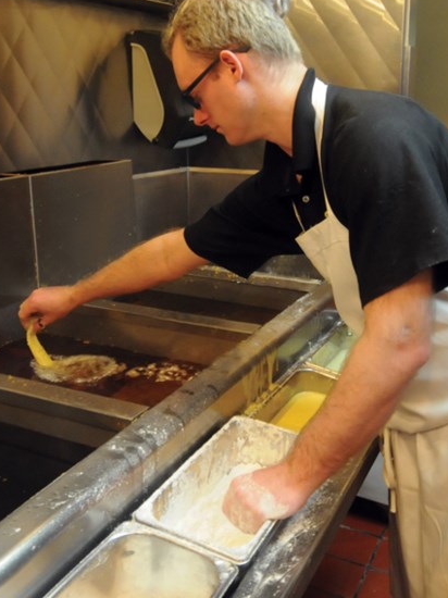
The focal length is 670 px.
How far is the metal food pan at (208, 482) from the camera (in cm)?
124.3
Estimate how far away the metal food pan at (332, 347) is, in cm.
202.5
